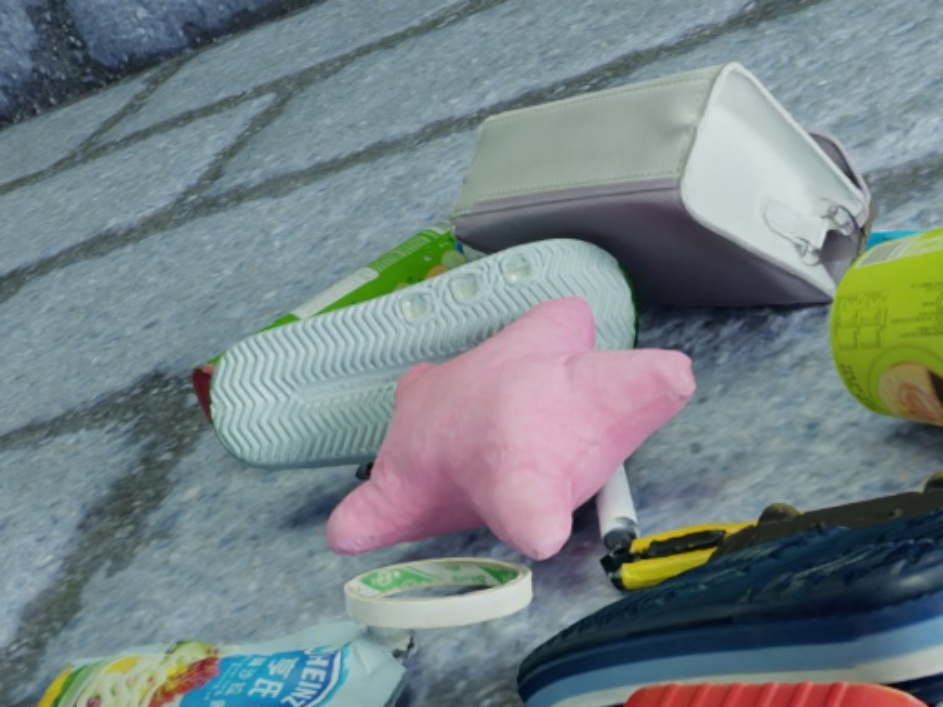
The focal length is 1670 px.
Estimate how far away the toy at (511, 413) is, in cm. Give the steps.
Edge pixels: (576, 297), (353, 555)
True size across the line of sight ≈ 16.8 cm
Size in pixels = √((576 − 353)² + (555 − 297)²) = 341 px
Distance = focal length × true size ÷ size in pixels = 1670 × 16.8 ÷ 341 = 82.3 cm
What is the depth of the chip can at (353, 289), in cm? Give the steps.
Edge pixels: (194, 393), (456, 240)
True size across the line of sight ≈ 19.7 cm
Size in pixels = √((456 − 194)² + (393 − 240)²) = 303 px
Distance = focal length × true size ÷ size in pixels = 1670 × 19.7 ÷ 303 = 108.6 cm
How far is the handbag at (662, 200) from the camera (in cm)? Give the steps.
Edge pixels: (454, 206), (873, 208)
True size across the line of sight ≈ 23.7 cm
Size in pixels = √((873 − 454)² + (208 − 206)²) = 419 px
Distance = focal length × true size ÷ size in pixels = 1670 × 23.7 ÷ 419 = 94.5 cm
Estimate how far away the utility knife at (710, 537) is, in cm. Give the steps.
Edge pixels: (608, 578), (918, 492)
True size across the line of sight ≈ 13.9 cm
Size in pixels = √((918 − 608)² + (578 − 492)²) = 322 px
Distance = focal length × true size ÷ size in pixels = 1670 × 13.9 ÷ 322 = 72.1 cm
